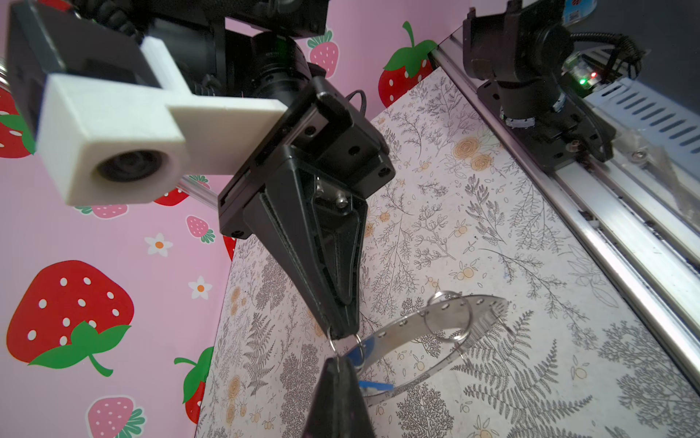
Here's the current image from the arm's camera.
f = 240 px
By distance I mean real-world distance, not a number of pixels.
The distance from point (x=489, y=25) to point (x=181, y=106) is 31.4 centimetres.
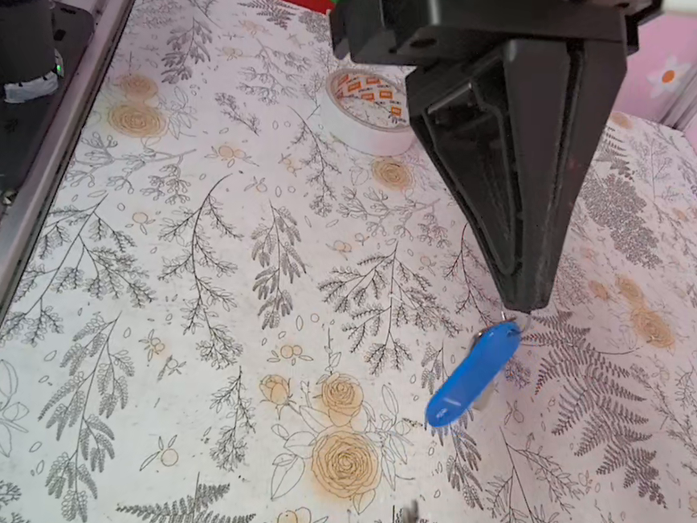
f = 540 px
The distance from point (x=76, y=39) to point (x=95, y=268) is 21.8 centimetres.
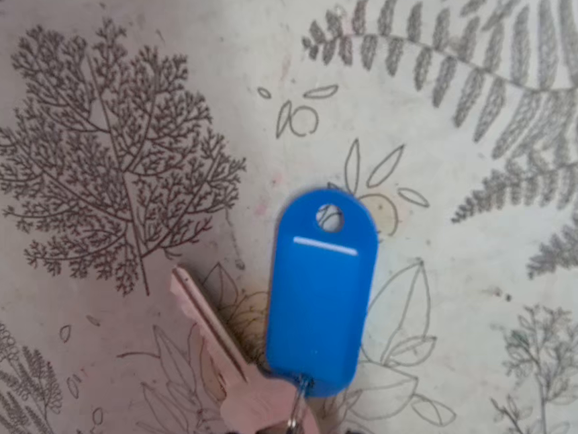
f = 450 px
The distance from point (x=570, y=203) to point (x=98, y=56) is 10.2 centimetres.
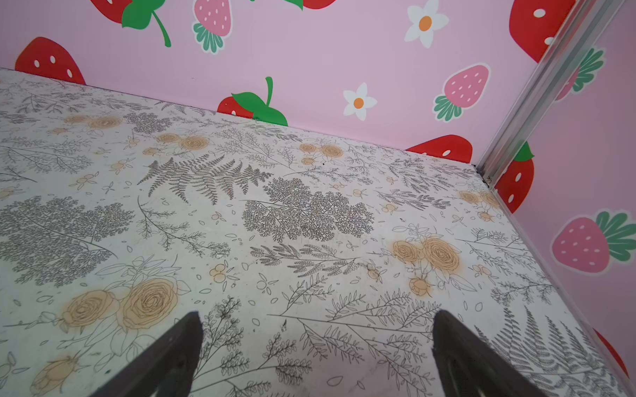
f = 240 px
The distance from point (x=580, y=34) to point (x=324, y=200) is 41.5 centimetres.
